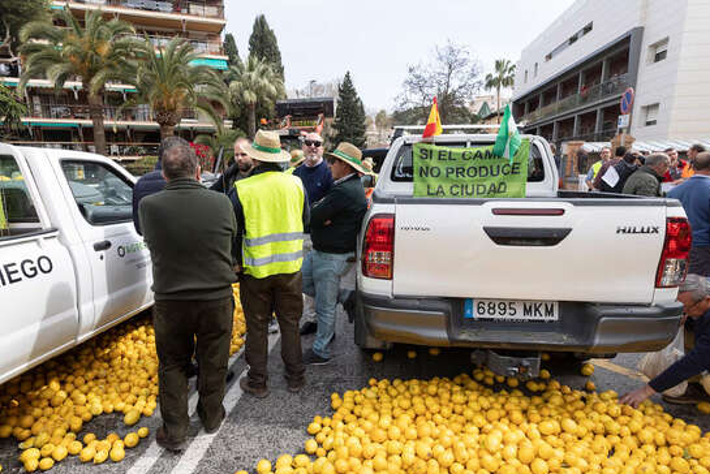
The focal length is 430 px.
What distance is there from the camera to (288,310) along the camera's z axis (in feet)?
12.4

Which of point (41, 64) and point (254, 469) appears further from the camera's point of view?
point (41, 64)

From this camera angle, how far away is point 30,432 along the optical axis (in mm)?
3022

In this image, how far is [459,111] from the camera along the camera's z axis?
4219 centimetres

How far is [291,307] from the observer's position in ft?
12.4

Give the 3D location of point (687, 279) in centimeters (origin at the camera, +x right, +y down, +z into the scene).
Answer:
(229, 31, 320)

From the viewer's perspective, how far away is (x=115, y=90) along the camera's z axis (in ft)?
129

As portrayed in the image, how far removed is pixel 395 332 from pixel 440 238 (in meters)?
0.76

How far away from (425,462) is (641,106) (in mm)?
37692

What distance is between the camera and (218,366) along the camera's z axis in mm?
3105

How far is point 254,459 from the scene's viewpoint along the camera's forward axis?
288 cm

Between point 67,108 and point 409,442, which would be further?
point 67,108

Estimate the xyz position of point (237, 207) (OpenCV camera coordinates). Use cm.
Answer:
(-96, -23, 346)

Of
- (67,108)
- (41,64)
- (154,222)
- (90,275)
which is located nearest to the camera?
(154,222)

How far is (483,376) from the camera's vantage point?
155 inches

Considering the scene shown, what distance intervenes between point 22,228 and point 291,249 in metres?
2.28

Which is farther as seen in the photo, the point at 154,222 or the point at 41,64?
the point at 41,64

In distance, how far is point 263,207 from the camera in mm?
3443

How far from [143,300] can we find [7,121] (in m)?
27.9

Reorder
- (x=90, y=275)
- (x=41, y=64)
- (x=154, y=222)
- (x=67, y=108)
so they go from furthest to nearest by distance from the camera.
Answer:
(x=67, y=108) > (x=41, y=64) > (x=90, y=275) > (x=154, y=222)

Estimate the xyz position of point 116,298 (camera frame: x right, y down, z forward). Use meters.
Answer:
(-2.14, 0.56, 3.67)

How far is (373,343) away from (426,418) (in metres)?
0.72

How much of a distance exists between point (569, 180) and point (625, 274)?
28.8 meters
